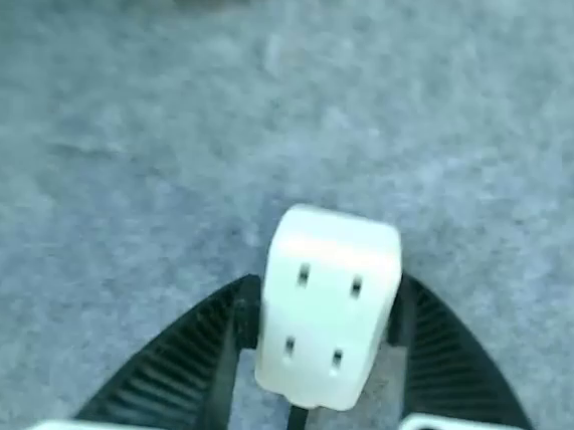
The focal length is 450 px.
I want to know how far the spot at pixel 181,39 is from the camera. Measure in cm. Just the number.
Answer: 12.2
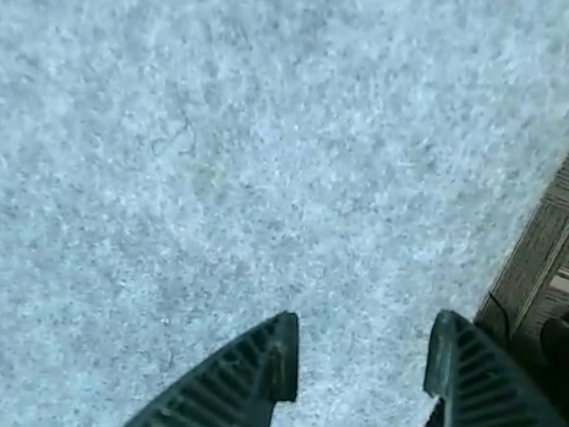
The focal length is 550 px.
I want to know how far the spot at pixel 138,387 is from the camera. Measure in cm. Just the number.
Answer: 17.9
